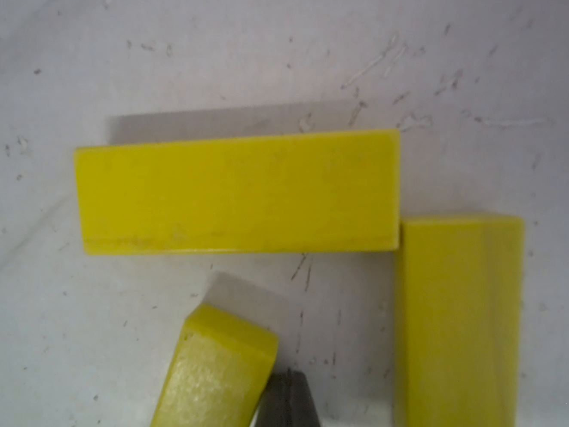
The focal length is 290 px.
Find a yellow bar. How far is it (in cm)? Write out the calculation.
Position in the image: (278, 194)
Opposite edges: (79, 204), (398, 189)
Size in the image = √((398 - 79)² + (204 - 189)²) = 319 px
True size ≈ 8.8 cm
Depth = focal length · true size / size in the image = 290 · 8.8 / 319 = 8.0 cm
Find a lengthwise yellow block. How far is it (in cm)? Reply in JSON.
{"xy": [227, 351], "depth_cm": 8.7}
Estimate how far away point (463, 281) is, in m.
0.075
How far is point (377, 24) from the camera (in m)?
0.083
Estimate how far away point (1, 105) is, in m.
0.097
